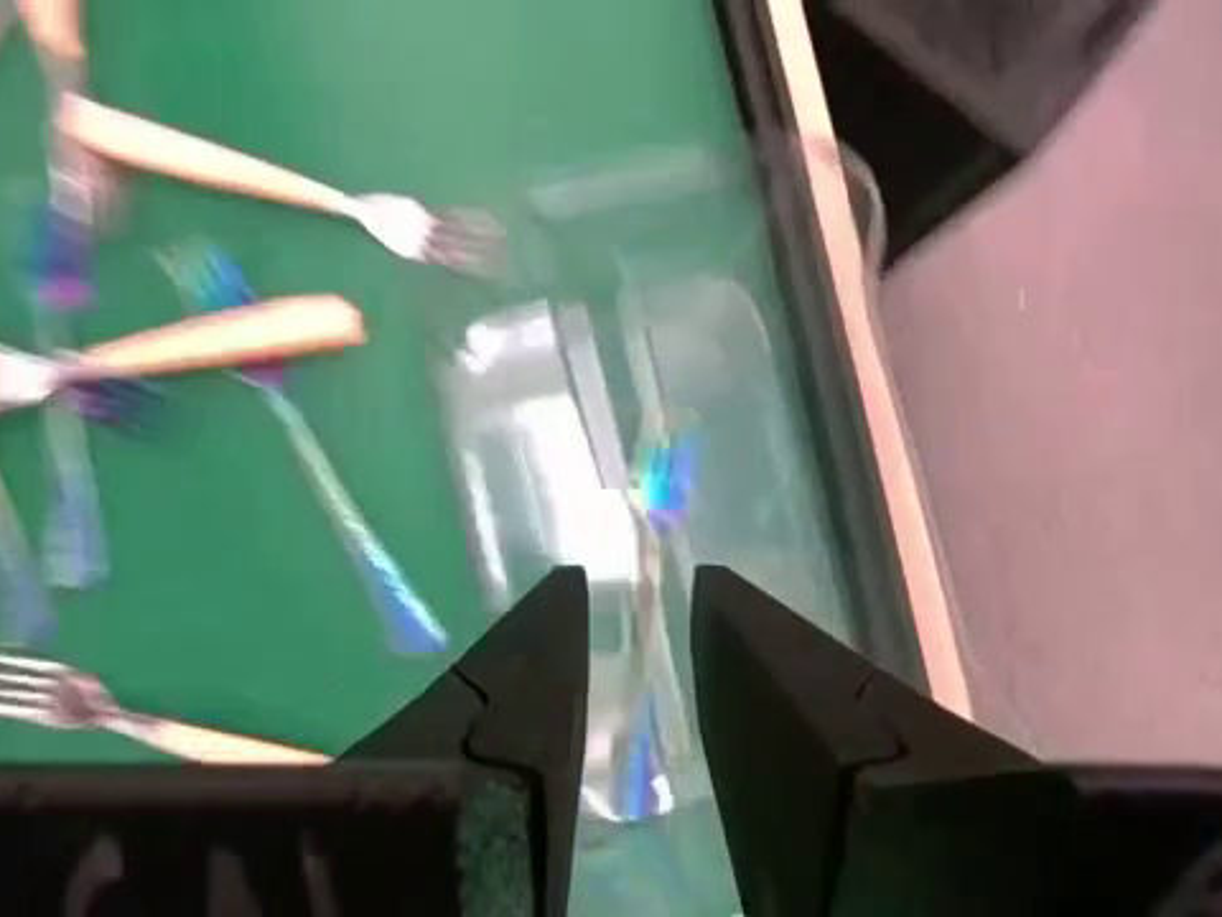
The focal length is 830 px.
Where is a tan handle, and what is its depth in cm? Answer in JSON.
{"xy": [154, 149], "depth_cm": 38.1}
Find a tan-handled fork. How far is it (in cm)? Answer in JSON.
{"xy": [288, 327], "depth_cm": 36.6}
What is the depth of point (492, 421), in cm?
38.0
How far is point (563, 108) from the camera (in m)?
0.404
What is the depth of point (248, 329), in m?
0.365
